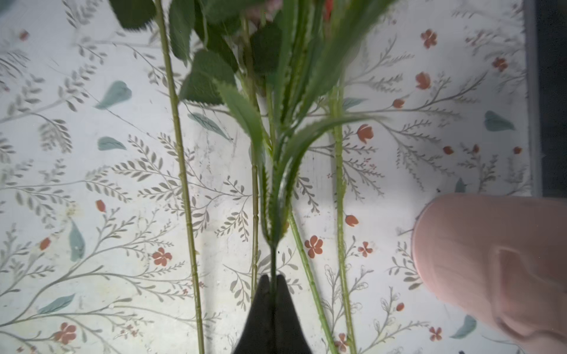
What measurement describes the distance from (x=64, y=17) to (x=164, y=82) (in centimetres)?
9.9

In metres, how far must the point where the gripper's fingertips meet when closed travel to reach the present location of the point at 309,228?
0.083

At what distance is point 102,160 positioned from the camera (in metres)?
0.165

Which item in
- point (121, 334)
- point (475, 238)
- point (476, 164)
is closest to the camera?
point (475, 238)

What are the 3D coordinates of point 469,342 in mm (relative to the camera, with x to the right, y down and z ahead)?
(172, 139, 175)

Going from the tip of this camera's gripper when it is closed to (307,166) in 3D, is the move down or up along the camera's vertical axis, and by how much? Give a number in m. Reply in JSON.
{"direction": "up", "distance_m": 0.056}

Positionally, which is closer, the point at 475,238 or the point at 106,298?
the point at 475,238

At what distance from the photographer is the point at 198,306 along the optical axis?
0.163 m

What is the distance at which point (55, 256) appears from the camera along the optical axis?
0.159 m

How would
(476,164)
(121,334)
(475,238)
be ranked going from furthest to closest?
(476,164), (121,334), (475,238)

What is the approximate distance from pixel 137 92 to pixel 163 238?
118 mm

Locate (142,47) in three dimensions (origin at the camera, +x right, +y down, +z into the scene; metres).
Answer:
(-0.114, -0.102, 0.172)

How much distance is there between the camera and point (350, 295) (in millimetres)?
171

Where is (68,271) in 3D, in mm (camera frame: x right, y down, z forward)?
(-166, 73, 159)

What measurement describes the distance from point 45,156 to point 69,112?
1.53 inches

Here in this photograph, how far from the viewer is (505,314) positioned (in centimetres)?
10.9

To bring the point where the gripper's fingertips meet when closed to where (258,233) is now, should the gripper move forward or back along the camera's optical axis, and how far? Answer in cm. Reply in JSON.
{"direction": "forward", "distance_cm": 7.4}

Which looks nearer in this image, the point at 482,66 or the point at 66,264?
the point at 66,264

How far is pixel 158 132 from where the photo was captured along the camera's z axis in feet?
0.554

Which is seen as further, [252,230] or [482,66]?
[482,66]

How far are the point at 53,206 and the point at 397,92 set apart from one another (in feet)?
1.014

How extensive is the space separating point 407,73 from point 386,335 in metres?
0.220

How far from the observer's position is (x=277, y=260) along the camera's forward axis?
0.169 meters

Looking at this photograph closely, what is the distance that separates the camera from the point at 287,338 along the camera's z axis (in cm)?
6.0

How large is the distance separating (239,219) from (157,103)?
4.58 inches

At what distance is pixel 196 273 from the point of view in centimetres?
16.5

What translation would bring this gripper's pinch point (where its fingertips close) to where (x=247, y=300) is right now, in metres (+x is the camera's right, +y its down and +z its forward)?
(-0.023, 0.048, 0.071)
